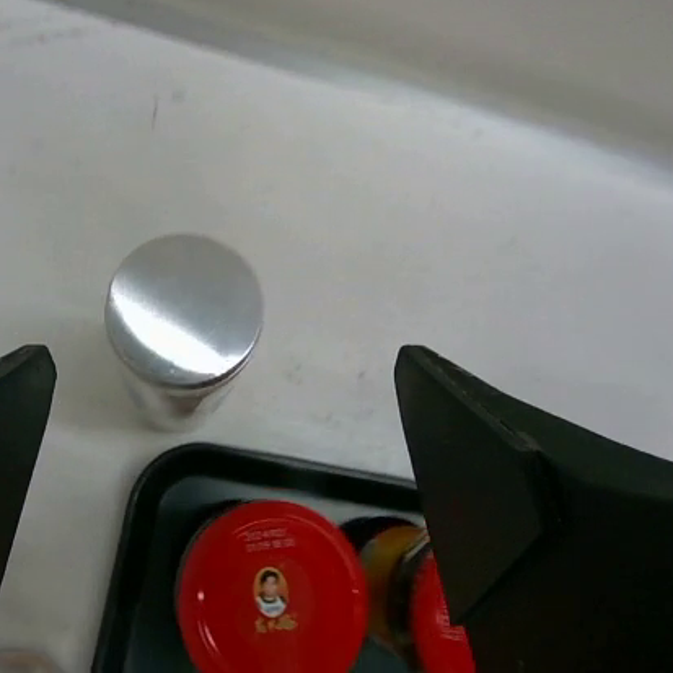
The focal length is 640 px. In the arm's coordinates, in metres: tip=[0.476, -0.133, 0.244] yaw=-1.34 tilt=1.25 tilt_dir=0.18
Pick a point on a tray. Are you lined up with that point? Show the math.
Tray: at (191, 478)
Going straight down, the gripper lands at: (169, 458)
Error right in the picture ≈ 0.013 m
Error up in the picture ≈ -0.008 m
Picture right, in the arm's axes = (cos(yaw), sin(yaw)) = (cos(-1.34), sin(-1.34)) = (0.229, -0.973)
Picture up, in the arm's axes = (-sin(yaw), cos(yaw)) = (0.973, 0.229)
Move = error right × picture right + error up × picture up = 0.013 × (0.229, -0.973) + (-0.008) × (0.973, 0.229) = (-0.005, -0.014) m
Target = tip + move = (0.476, -0.133) + (-0.005, -0.014) = (0.471, -0.147) m
Distance to move = √((-0.005)² + (-0.014)²) = 0.015 m
Lined up (within 0.02 m)? 0.015 < 0.02, so yes
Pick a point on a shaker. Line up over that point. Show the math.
Shaker: at (183, 302)
Going straight down, the gripper lands at: (169, 458)
Error right in the picture ≈ -0.004 m
Error up in the picture ≈ 0.042 m
Picture right, in the arm's axes = (cos(yaw), sin(yaw)) = (cos(-1.34), sin(-1.34)) = (0.229, -0.973)
Picture up, in the arm's axes = (-sin(yaw), cos(yaw)) = (0.973, 0.229)
Move = error right × picture right + error up × picture up = -0.004 × (0.229, -0.973) + 0.042 × (0.973, 0.229) = (0.040, 0.014) m
Target = tip + move = (0.476, -0.133) + (0.040, 0.014) = (0.516, -0.119) m
Distance to move = √(0.040² + 0.014²) = 0.042 m
Lined up to begin with (within 0.02 m)? 0.042 ≥ 0.02, so no
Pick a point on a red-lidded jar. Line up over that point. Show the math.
Red-lidded jar: at (271, 595)
Going straight down, the gripper lands at: (169, 458)
Error right in the picture ≈ 0.030 m
Error up in the picture ≈ -0.057 m
Picture right, in the arm's axes = (cos(yaw), sin(yaw)) = (cos(-1.34), sin(-1.34)) = (0.229, -0.973)
Picture up, in the arm's axes = (-sin(yaw), cos(yaw)) = (0.973, 0.229)
Move = error right × picture right + error up × picture up = 0.030 × (0.229, -0.973) + (-0.057) × (0.973, 0.229) = (-0.049, -0.042) m
Target = tip + move = (0.476, -0.133) + (-0.049, -0.042) = (0.427, -0.175) m
Distance to move = √((-0.049)² + (-0.042)²) = 0.065 m
Lined up to begin with (within 0.02 m)? 0.065 ≥ 0.02, so no
